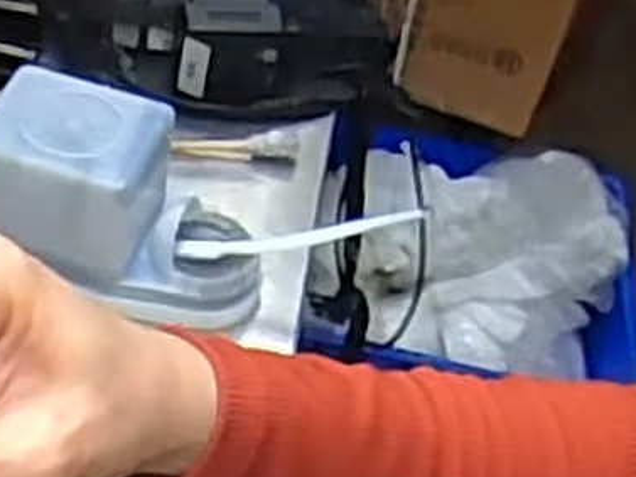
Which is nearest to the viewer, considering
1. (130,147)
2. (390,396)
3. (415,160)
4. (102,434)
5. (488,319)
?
(102,434)

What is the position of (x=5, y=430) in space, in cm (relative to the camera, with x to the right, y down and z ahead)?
(-7.1, 4.4, 28.6)

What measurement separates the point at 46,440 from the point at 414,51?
1.429m

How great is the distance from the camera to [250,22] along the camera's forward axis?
96.7 centimetres

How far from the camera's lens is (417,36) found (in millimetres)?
1661

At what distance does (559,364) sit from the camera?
1.607m

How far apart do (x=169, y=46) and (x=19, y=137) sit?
285mm

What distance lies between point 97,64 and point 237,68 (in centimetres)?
14.2

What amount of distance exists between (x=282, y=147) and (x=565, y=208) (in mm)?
848

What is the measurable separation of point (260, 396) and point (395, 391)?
2.47 inches

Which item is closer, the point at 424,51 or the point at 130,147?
the point at 130,147

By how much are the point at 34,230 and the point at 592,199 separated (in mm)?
1107

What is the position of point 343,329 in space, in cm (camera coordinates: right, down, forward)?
(2.3, 9.1, 131.4)

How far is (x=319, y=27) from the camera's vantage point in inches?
40.09

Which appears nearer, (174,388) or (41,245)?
(174,388)

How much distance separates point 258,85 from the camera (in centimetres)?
99.2

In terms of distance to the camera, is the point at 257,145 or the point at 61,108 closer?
the point at 61,108

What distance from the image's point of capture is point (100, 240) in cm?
77.7

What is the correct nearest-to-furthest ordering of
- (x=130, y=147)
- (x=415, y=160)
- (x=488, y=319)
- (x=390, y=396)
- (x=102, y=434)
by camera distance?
(x=102, y=434) < (x=390, y=396) < (x=130, y=147) < (x=488, y=319) < (x=415, y=160)

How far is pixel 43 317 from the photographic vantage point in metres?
0.300

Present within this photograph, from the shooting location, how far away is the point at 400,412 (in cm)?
39.6

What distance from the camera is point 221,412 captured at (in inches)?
13.58

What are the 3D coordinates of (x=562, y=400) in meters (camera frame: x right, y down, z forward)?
(0.079, 0.053, 0.449)
